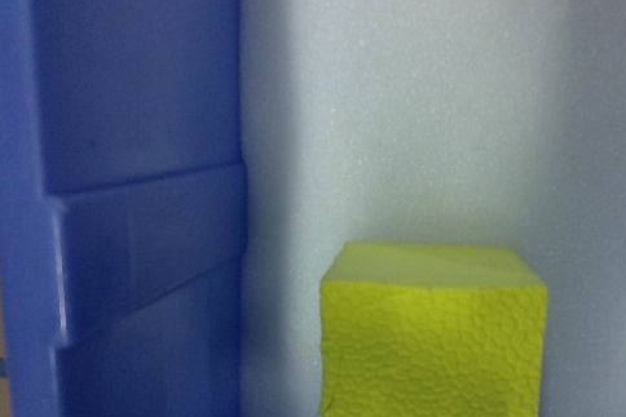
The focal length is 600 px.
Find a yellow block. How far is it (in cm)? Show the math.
Position in the image: (432, 380)
Edges: (323, 358), (541, 368)
Apparent size = sqrt((541 - 323)^2 + (368 - 358)^2) = 218 px
Real size: about 5.7 cm
Distance from the camera = focal length * real size / apparent size = 600 * 5.7 / 218 = 15.7 cm
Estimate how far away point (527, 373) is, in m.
0.156
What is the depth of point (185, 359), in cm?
17.9
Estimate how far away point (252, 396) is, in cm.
22.0
